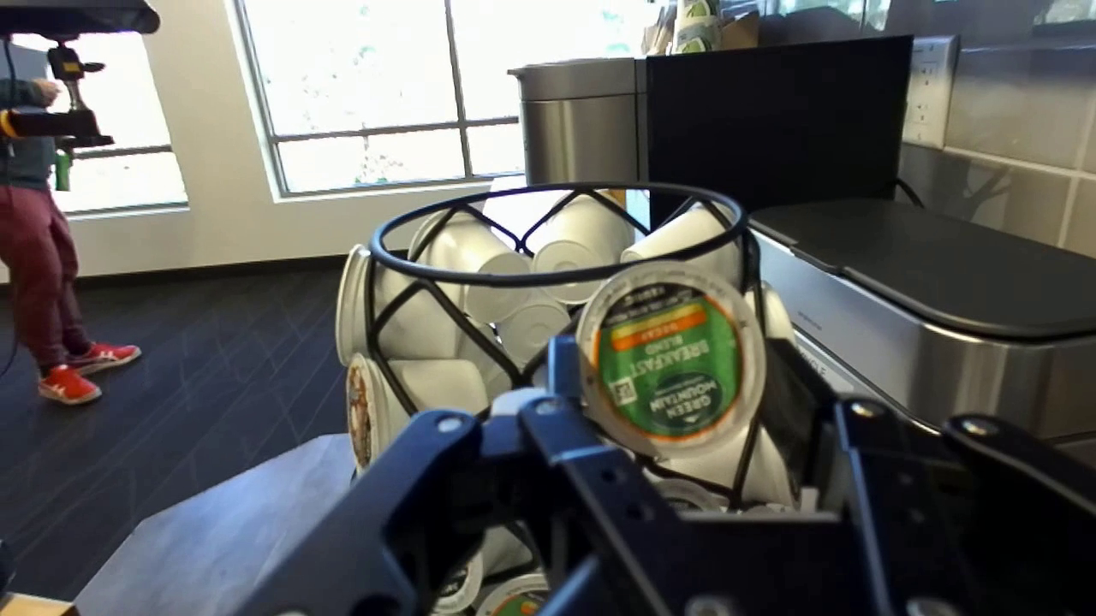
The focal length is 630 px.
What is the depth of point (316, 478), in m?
2.06
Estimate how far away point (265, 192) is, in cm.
398.5
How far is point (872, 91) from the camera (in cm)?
53.4
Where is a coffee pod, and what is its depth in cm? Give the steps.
Pixel: (671, 345)
Edges: (659, 261), (685, 456)
Size in the image = √((685 - 659)² + (456 - 261)²) = 197 px
Physical size ≈ 4.9 cm
Distance from the camera = focal length × physical size / size in the image = 630 × 4.9 / 197 = 15.7 cm
